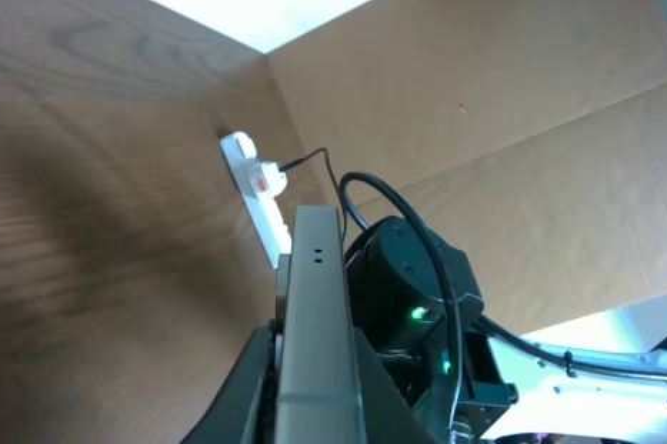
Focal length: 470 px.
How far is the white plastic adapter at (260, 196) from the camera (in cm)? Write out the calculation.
Real size ~ 6.0 cm
Opposite edges: (246, 203), (284, 187)
Apparent size = sqrt((284 - 246)**2 + (203 - 187)**2) = 41 px
Distance = focal length * real size / apparent size = 470 * 6.0 / 41 = 68.8 cm
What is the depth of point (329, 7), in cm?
98.6
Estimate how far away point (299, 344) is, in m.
0.079
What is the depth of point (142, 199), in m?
0.456
